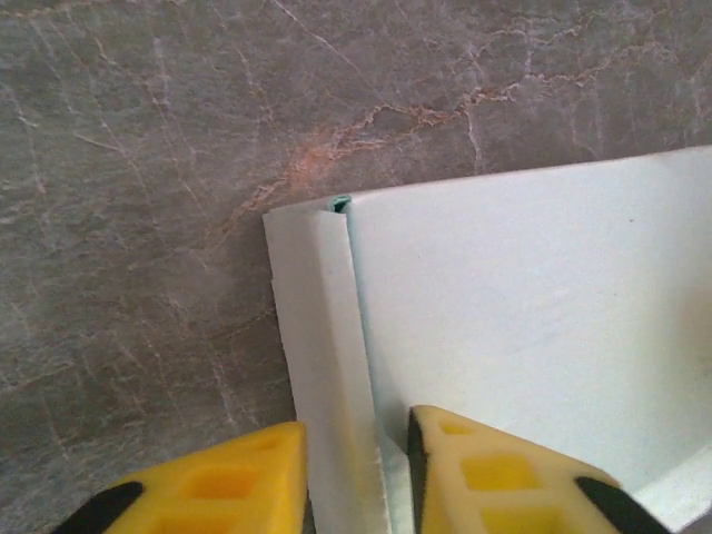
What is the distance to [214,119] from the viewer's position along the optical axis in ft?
0.360

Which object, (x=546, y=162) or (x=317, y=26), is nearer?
(x=317, y=26)

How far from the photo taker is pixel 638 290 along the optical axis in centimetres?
13.1

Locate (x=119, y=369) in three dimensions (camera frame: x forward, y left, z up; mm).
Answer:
(104, 55, -24)

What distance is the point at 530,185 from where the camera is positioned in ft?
0.346

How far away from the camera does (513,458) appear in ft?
0.230

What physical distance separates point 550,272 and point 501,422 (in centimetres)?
4.0

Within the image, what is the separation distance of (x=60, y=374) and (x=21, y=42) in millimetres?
72

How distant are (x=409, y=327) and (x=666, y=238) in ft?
0.331

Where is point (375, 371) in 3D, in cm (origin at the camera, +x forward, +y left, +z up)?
(8.8, -0.5, -2.1)

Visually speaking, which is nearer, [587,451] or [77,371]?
[77,371]

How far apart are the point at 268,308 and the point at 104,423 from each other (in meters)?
0.047

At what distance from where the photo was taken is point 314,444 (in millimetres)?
110

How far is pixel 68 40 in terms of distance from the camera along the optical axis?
0.310 feet

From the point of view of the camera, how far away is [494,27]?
5.93 inches

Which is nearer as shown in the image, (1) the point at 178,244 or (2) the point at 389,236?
(2) the point at 389,236

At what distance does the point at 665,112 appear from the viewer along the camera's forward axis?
20.2cm
